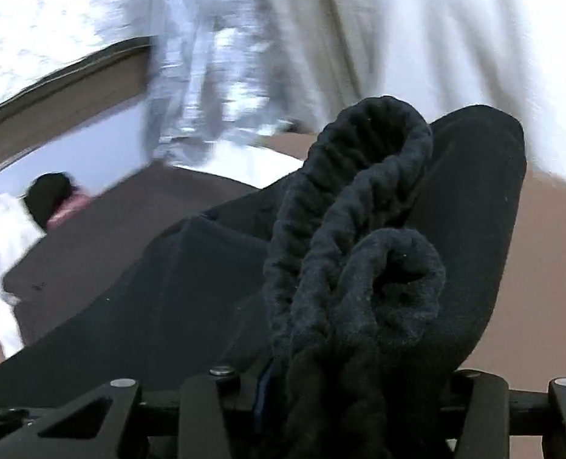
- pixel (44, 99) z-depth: 101.6 cm
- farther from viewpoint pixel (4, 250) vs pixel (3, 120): Pixel (3, 120)
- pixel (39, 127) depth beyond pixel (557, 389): 94.3 cm
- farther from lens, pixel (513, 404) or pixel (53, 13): Pixel (53, 13)
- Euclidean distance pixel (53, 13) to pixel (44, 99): 26.6 cm
